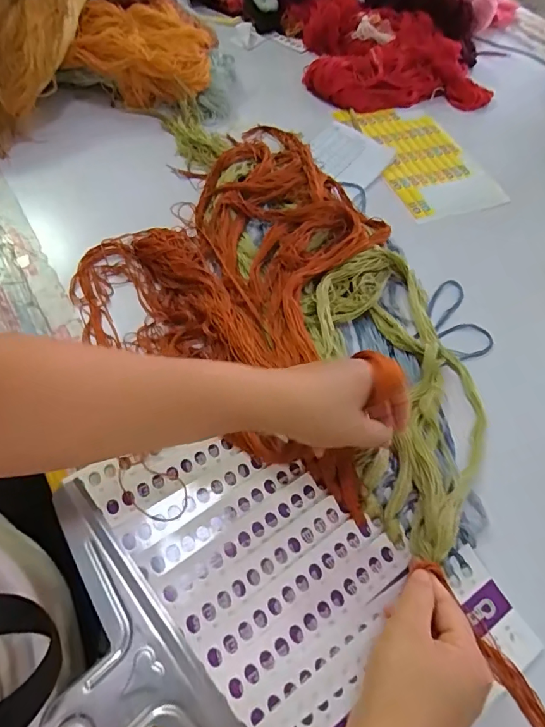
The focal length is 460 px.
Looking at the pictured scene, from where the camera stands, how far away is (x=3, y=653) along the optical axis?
311mm

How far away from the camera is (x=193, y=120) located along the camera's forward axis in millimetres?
650

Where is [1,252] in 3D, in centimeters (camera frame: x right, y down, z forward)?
(-30.7, -12.6, 50.2)

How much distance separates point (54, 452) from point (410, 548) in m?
0.29

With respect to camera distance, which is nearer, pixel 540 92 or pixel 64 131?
pixel 64 131

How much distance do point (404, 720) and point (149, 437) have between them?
0.23 metres

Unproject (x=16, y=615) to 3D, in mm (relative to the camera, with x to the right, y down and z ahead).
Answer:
(-169, 165, 314)

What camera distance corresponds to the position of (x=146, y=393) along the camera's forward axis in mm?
310

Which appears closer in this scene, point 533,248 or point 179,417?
point 179,417

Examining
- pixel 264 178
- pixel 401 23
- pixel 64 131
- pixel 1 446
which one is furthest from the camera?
pixel 401 23

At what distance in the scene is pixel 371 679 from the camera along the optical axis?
1.000ft

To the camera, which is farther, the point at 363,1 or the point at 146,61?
the point at 363,1

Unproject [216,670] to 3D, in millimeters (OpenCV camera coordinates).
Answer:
(-40, 216, 346)

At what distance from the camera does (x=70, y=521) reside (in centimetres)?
37.8

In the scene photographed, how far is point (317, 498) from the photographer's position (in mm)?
409

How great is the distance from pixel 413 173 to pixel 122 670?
65.1 cm

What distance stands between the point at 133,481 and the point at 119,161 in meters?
0.43

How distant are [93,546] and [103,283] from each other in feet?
0.87

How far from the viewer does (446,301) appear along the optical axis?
53.0 cm

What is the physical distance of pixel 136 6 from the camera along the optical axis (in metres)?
0.61

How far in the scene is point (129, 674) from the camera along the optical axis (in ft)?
1.10

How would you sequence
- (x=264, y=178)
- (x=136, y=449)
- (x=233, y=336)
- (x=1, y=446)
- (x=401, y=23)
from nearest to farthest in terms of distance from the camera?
1. (x=1, y=446)
2. (x=136, y=449)
3. (x=233, y=336)
4. (x=264, y=178)
5. (x=401, y=23)
